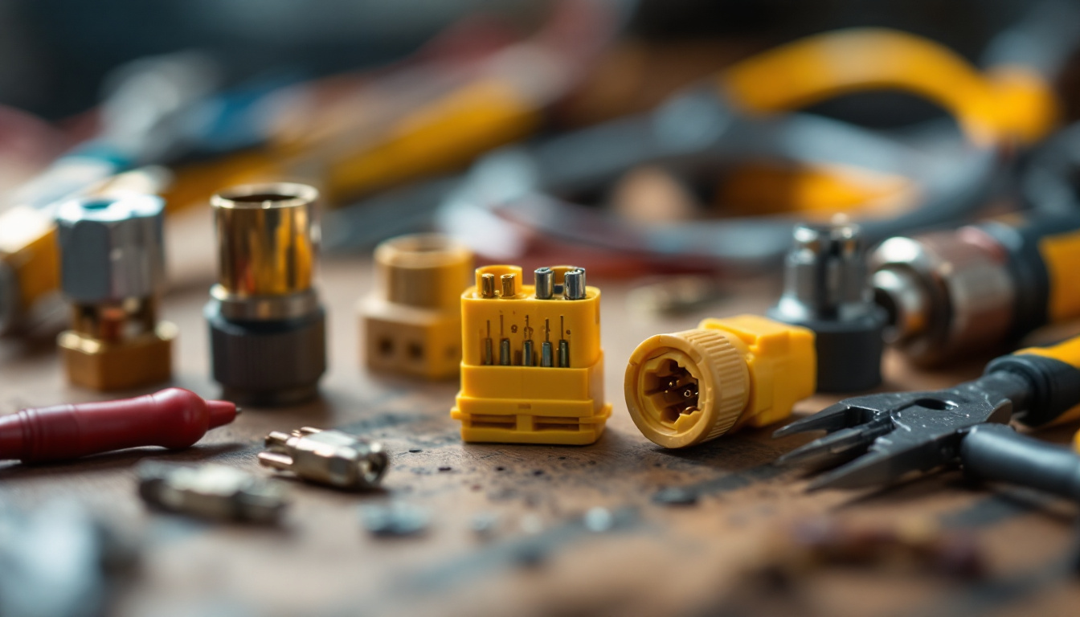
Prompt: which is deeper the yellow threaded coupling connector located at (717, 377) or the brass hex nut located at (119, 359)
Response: The brass hex nut is deeper.

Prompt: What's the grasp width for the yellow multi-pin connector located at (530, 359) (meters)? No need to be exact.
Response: About 0.02 meters across.

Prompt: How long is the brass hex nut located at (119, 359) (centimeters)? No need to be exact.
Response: 2 centimeters or so.

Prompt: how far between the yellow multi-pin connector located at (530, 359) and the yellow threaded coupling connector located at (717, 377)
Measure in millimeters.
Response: Around 28 millimeters, point to point.

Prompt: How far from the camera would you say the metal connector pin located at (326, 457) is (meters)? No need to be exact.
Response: That's 0.22 meters.

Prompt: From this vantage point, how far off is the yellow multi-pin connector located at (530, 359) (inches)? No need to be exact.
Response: Approximately 10 inches.

